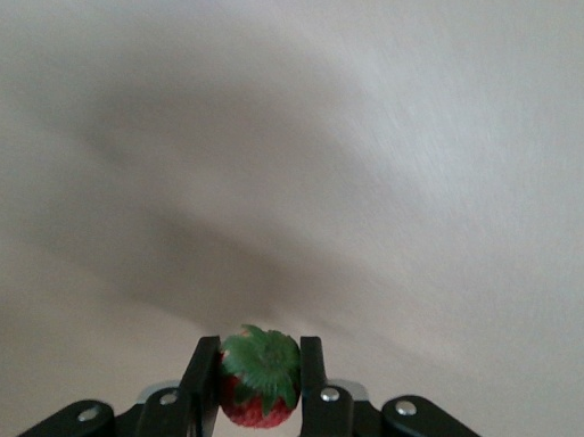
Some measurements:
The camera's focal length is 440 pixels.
[request] Say the depth of the surface at (311, 90). Round it. Don't use digits.
[reply] Seventeen centimetres.
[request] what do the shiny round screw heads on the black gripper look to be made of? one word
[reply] Metal
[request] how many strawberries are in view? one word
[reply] One
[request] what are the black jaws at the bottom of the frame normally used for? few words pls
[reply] gripping and holding objects
